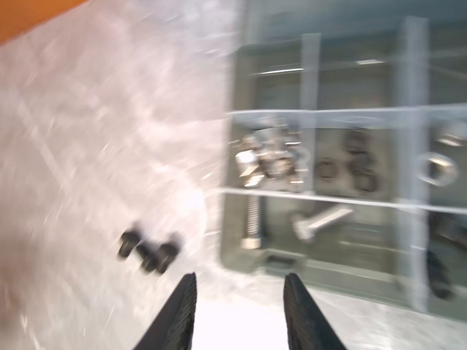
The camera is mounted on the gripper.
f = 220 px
If a sheet slid horizontally across the camera's lens and covered the black screw at (148, 265) before the silver bolt at (252, 240), which side did it come in from, left or right? Answer: Left
Taking error as where the robot ended minus where it should be, in image x increasing rightward: if it should be at the black screw at (148, 265) but ended at the silver bolt at (252, 240), is the error negative or positive? Answer: Positive
If a crop mistakenly cut the black bolt at (130, 237) out of the photo, which half was removed, left or right? Answer: Left
